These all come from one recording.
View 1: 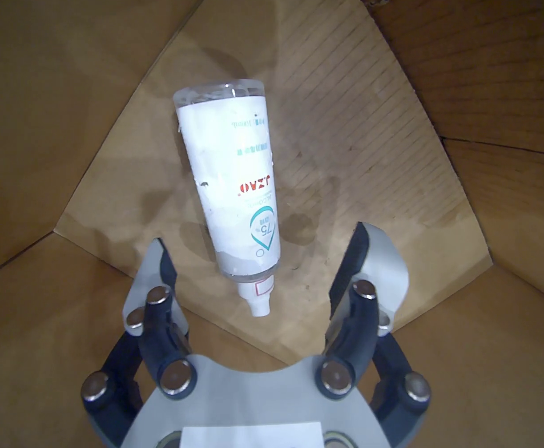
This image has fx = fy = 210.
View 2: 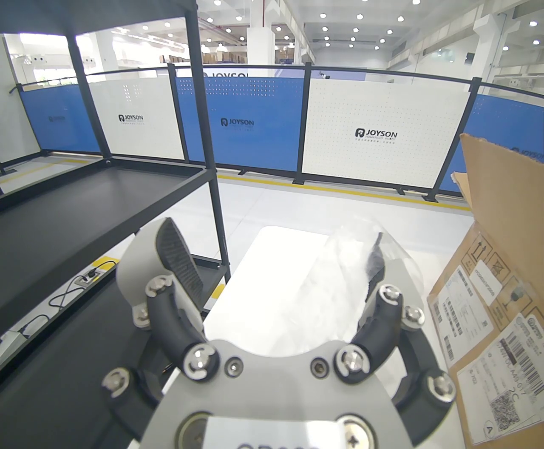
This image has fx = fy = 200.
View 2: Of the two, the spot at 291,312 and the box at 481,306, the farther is the spot at 291,312.
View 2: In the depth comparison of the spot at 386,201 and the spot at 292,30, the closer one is the spot at 386,201.
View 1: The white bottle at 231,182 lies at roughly 105 mm from the camera.
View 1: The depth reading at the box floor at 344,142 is 142 mm.
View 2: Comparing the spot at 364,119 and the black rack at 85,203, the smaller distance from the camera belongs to the black rack at 85,203.
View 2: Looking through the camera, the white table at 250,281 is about 366 mm away.
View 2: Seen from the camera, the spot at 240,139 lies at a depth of 2341 mm.
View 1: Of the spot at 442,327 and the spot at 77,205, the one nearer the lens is the spot at 77,205.
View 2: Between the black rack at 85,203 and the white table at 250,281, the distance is 385 mm.
